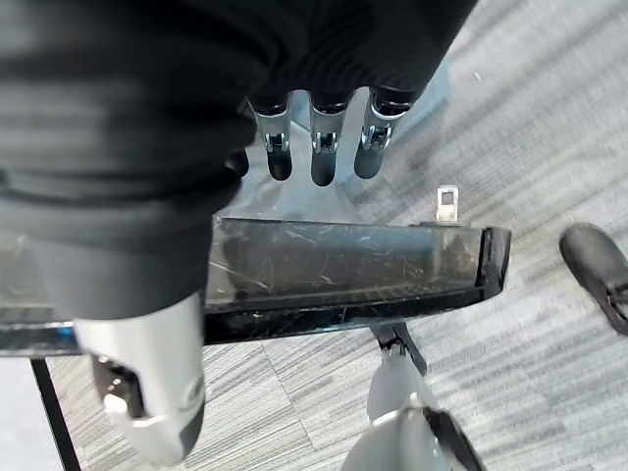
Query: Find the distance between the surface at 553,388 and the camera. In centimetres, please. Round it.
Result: 53 centimetres
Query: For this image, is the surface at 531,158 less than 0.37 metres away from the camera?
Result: No
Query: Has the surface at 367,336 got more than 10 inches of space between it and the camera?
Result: Yes
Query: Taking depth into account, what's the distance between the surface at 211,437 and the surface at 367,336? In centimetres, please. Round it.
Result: 58 centimetres
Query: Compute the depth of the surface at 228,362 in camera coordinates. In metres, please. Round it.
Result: 0.84 metres
